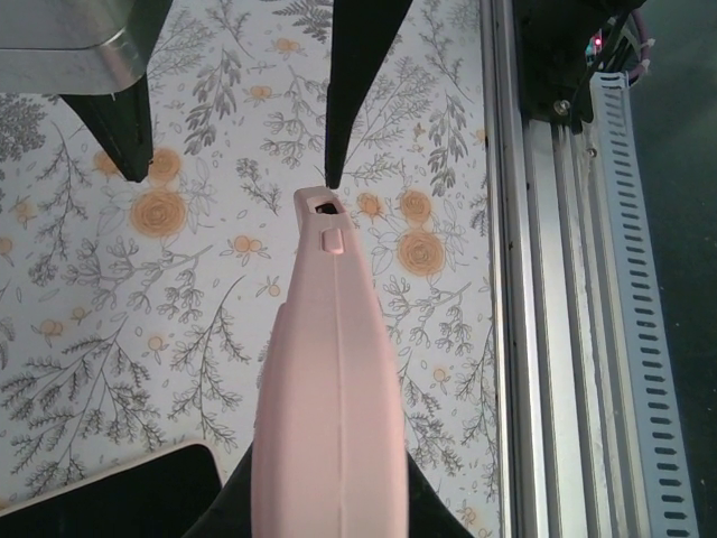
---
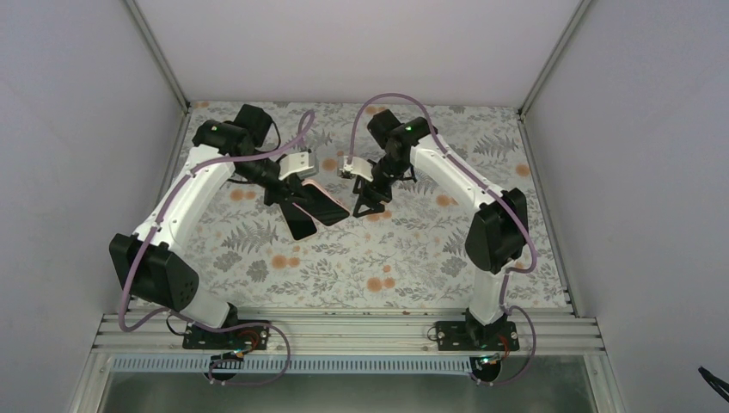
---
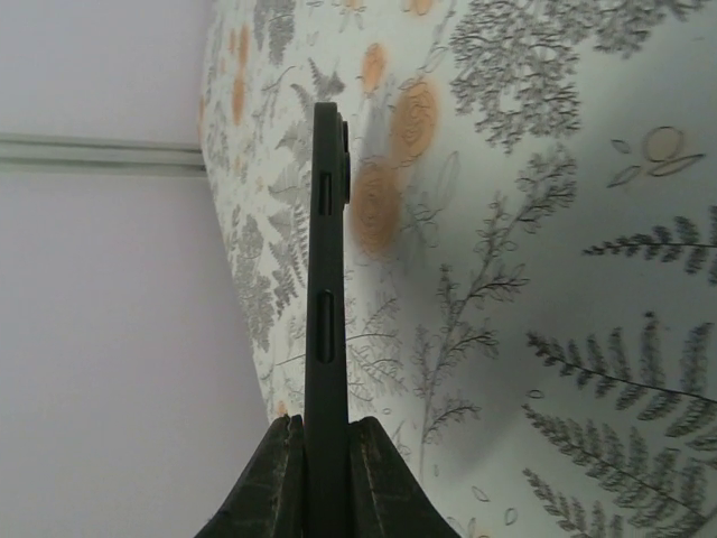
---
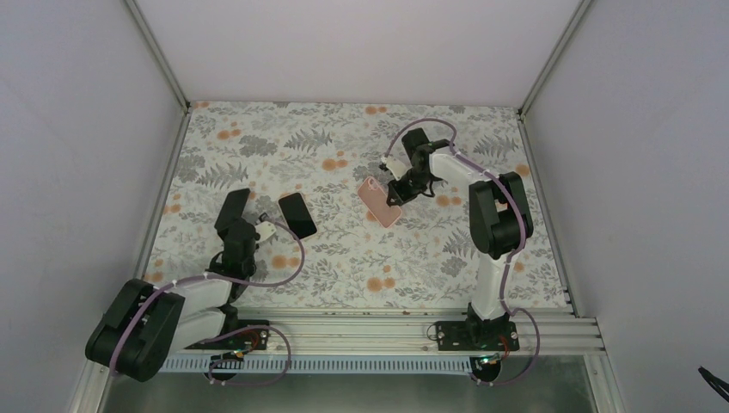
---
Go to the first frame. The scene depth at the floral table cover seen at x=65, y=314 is 306 millimeters.
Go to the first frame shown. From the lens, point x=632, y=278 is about 434 millimeters away.
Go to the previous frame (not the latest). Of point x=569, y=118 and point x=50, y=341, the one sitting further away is point x=50, y=341.
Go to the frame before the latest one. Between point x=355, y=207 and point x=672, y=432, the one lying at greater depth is point x=355, y=207.
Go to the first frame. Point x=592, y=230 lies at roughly 438 millimeters from the camera.
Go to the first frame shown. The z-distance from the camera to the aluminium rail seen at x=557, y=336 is 397 millimeters.
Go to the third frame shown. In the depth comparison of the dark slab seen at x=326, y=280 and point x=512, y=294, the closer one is the dark slab seen at x=326, y=280.
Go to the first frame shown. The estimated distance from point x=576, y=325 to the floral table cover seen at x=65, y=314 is 385 millimeters.
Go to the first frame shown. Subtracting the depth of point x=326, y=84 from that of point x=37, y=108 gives -76 millimeters.
